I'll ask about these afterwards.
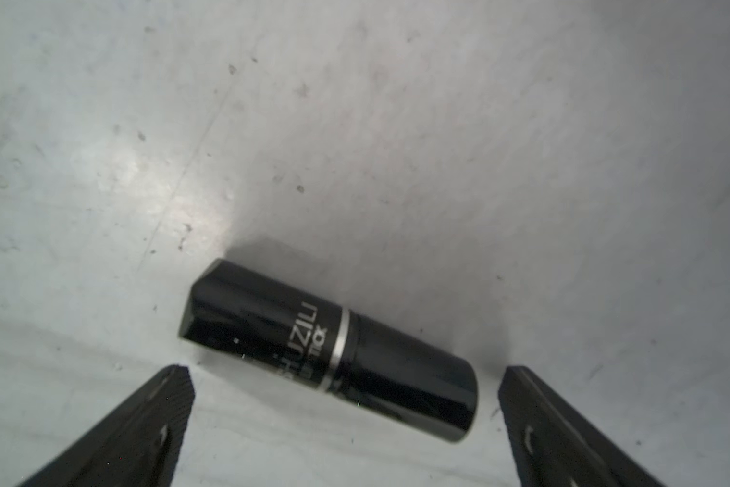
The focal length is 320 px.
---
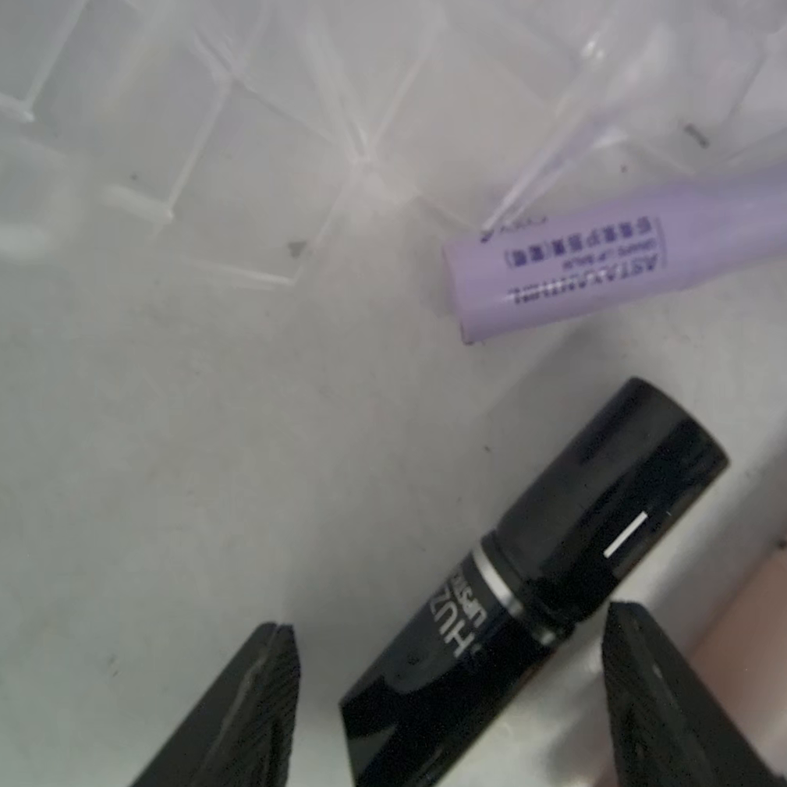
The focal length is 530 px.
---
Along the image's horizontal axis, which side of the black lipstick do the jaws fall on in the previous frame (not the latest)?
right
